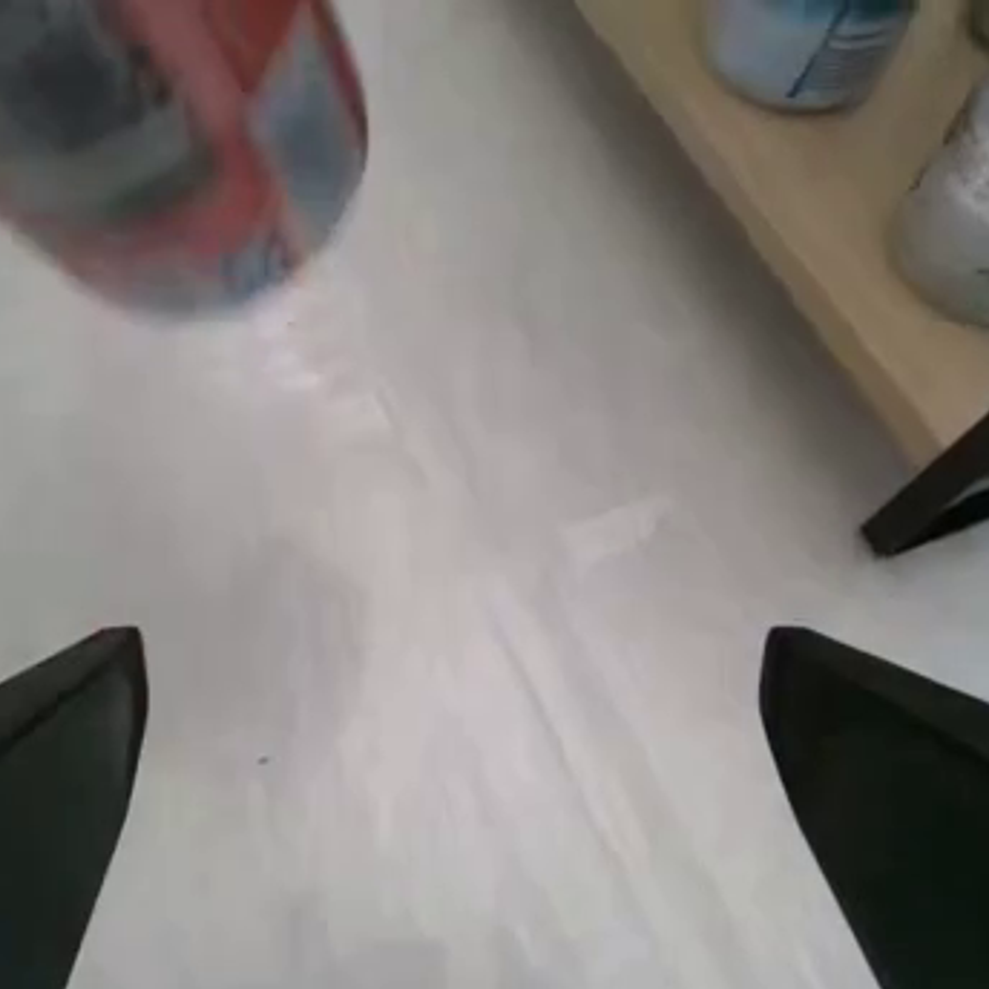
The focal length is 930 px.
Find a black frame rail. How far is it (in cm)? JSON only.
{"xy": [984, 478], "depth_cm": 23.0}
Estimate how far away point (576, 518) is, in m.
0.275
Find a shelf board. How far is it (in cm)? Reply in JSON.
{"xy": [812, 173], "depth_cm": 27.4}
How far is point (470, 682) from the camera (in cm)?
25.2
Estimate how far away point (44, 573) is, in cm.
26.8
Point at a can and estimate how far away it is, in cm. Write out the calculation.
Location: (797, 53)
Edges: (708, 56), (889, 56)
Size in pixels = 889 - 708 = 181 px
Physical size ≈ 5.1 cm
Distance = focal length * physical size / size in pixels = 930 * 5.1 / 181 = 26.2 cm
